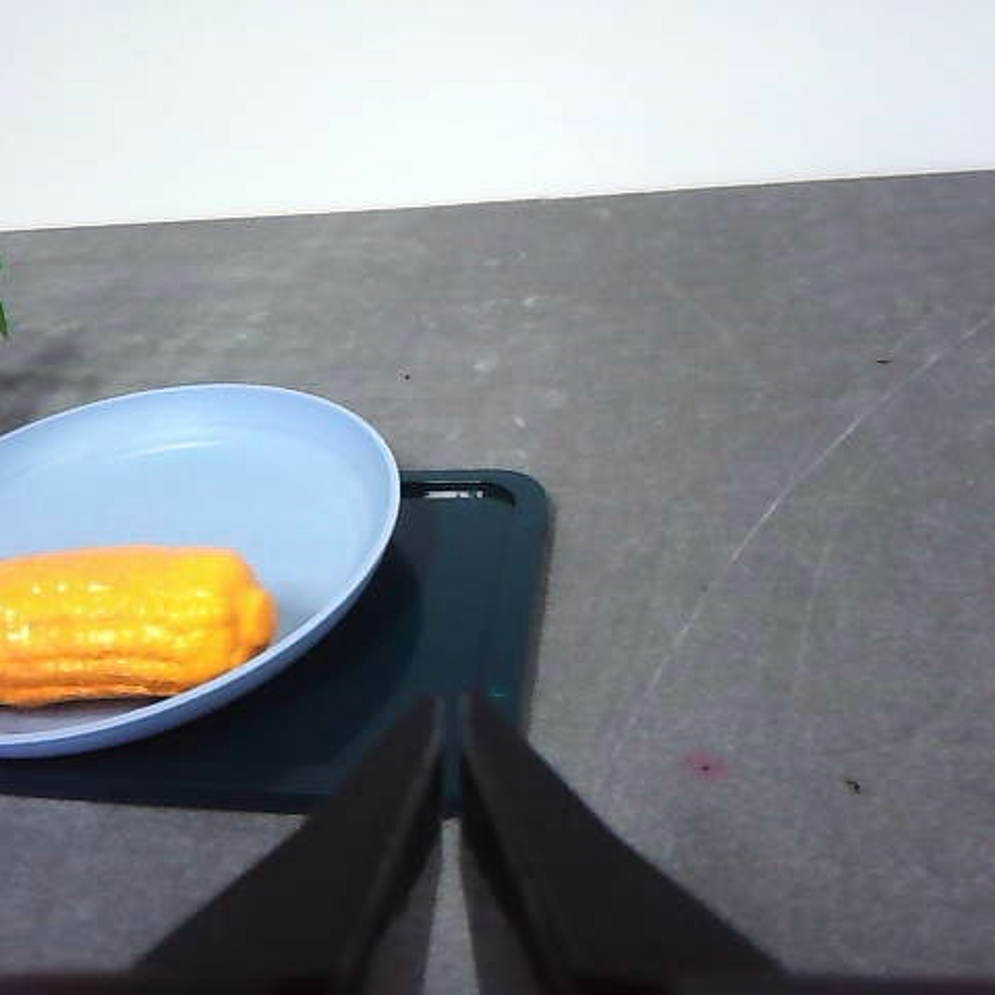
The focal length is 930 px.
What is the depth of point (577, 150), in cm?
68.8
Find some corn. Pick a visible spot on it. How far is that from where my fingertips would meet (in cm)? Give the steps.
Where the fingertips would meet: at (453, 719), depth ~ 12.3 cm
Corn: at (112, 620), depth ~ 26.5 cm
Forward = object depth - fingertip depth = 26.5 - 12.3 = 14.2 cm
Right of the fingertips ~ -9.5 cm
Down from the fingertips ~ 0.6 cm
Total distance = sqrt(forward**2 + right**2 + down**2) = sqrt(14.2**2 + (-9.5)**2 + 0.6**2) = 17.1 cm
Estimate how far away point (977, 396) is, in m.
0.404
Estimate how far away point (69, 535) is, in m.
0.375
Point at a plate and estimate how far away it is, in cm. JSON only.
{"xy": [274, 475], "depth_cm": 38.9}
